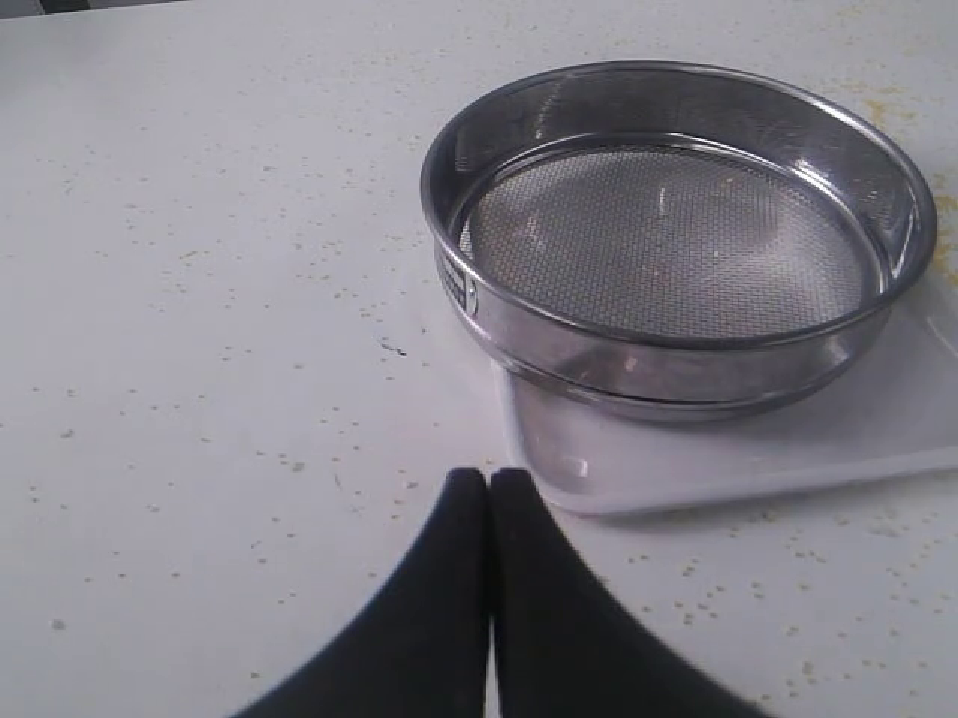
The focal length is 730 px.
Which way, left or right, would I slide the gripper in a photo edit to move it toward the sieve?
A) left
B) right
B
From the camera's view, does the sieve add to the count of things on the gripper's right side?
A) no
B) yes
B
